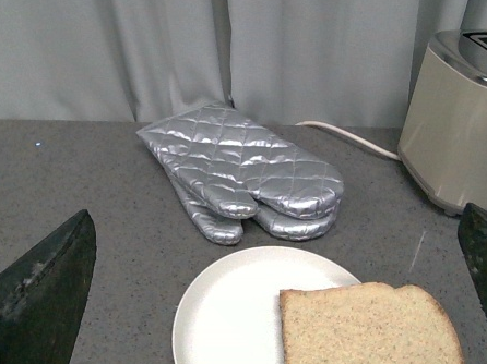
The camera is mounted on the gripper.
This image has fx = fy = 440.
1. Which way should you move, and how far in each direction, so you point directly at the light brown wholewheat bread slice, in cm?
right by 10.3 centimetres / down by 25.4 centimetres
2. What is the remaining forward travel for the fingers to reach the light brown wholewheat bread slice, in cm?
roughly 14.9 centimetres
